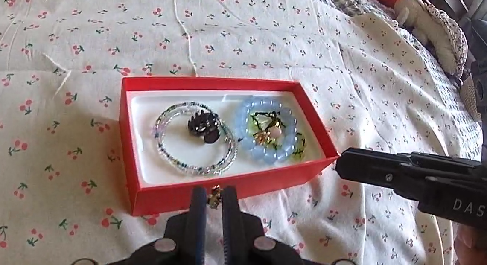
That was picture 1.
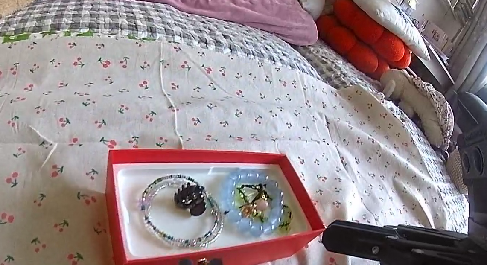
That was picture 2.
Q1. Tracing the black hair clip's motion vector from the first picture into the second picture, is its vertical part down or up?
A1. Down

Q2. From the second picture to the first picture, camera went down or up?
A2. Down

